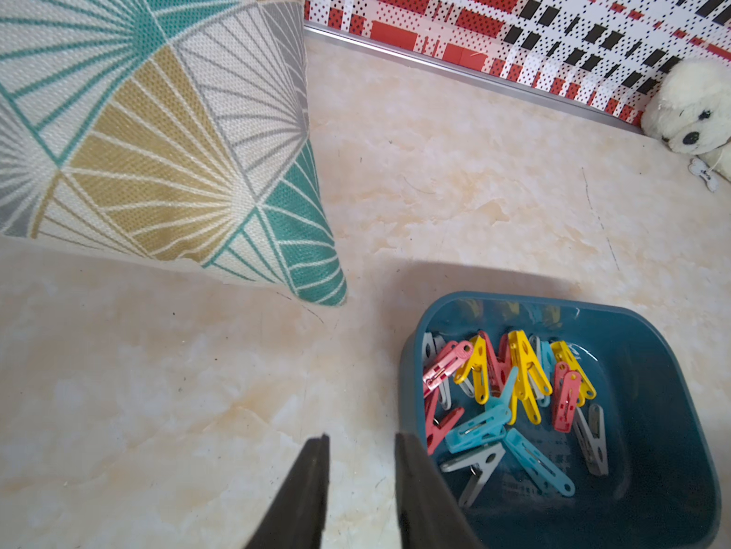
### Determine whether pixel <333, 69> is positioned at a distance of less than 0.24 m from the camera.
No.

### Determine whether pixel <280, 445> is positioned at a distance of less than 0.33 m from the camera.
Yes.

### Determine whether pixel <121, 416> is positioned at a distance of less than 0.5 m from the camera.
Yes.

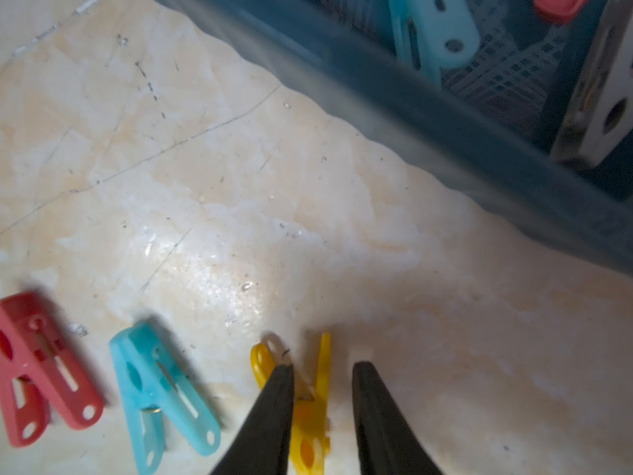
### Determine whether pixel <490, 116> is positioned at a distance of less than 0.04 m from the camera.
No.

### Determine whether pixel <209, 246> is positioned at a distance of less than 0.2 m from the camera.
Yes.

### Determine whether pixel <543, 18> is positioned at a distance of less than 0.05 m from the camera.
No.

